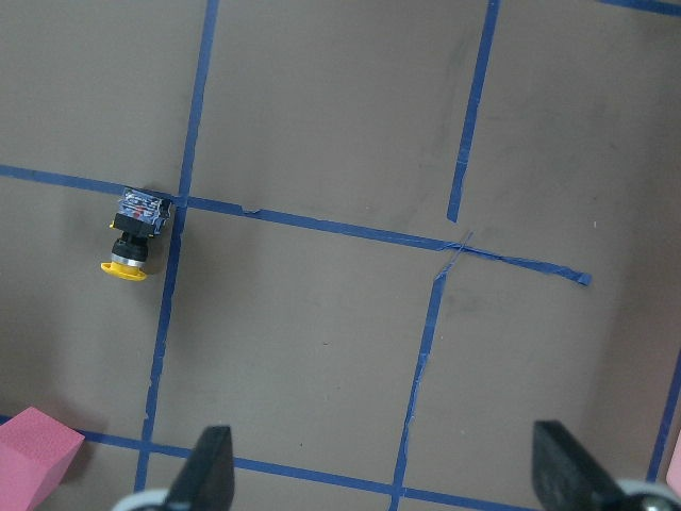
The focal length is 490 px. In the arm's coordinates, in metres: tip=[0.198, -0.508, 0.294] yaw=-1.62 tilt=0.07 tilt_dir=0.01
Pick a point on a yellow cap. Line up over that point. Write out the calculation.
Yellow cap: at (126, 272)
Where the gripper would land: (360, 310)
Gap right in the image ≈ -0.201 m
Gap up in the image ≈ 0.041 m
Image right, in the arm's axes = (cos(yaw), sin(yaw)) = (cos(-1.62), sin(-1.62)) = (-0.049, -0.999)
Image up, in the arm's axes = (-sin(yaw), cos(yaw)) = (0.999, -0.049)
Move = gap right × image right + gap up × image up = -0.201 × (-0.049, -0.999) + 0.041 × (0.999, -0.049) = (0.051, 0.199) m
Goal = tip + move = (0.198, -0.508) + (0.051, 0.199) = (0.249, -0.309) m
Length of the move = √(0.051² + 0.199²) = 0.205 m
Lined up before moving (within 0.02 m)? 0.205 ≥ 0.02, so no
